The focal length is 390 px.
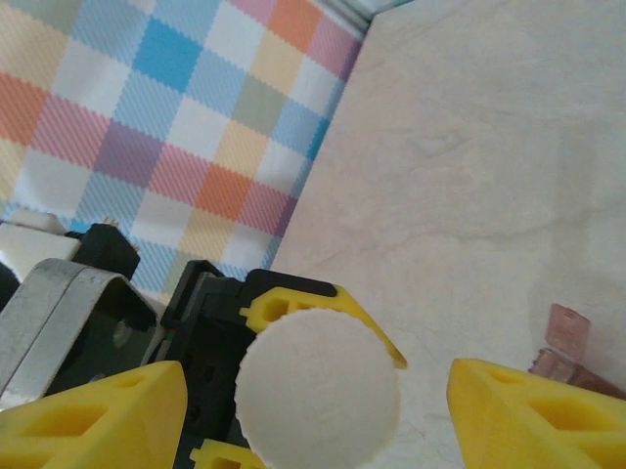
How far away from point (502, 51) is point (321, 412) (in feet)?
1.64

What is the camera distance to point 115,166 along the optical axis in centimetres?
62.8

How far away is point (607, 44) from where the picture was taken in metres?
0.35

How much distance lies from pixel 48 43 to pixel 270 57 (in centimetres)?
34.7

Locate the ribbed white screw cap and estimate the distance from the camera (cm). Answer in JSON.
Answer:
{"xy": [318, 386], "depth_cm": 9.1}

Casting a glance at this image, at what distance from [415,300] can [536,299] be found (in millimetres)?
132

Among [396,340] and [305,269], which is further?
[305,269]

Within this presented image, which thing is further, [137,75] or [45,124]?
[137,75]

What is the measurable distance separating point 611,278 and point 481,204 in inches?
5.54

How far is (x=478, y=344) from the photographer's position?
0.36 metres

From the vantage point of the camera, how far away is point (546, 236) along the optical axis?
346 millimetres

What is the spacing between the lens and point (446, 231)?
0.44 meters

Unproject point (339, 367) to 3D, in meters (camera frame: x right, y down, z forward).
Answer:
(0.008, 0.032, 0.092)

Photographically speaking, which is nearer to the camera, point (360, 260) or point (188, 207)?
point (360, 260)

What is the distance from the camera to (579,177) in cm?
33.8

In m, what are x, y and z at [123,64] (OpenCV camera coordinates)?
(-0.290, -0.269, 0.599)

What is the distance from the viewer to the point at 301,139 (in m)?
0.78

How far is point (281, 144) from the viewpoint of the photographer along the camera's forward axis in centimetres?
75.9
